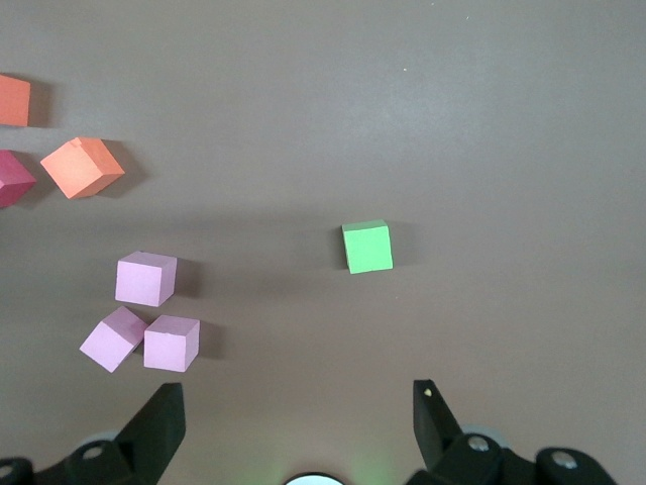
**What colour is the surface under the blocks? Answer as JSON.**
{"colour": "grey"}

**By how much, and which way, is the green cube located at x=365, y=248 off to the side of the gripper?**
right 69 millimetres

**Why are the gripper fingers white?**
The gripper fingers are actually black, not white.

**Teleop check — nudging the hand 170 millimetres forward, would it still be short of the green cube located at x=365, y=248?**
yes

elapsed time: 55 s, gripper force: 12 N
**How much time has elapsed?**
55 s

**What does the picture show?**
Several coloured blocks lie on a plain surface, with black gripper fingers visible at the bottom edge.

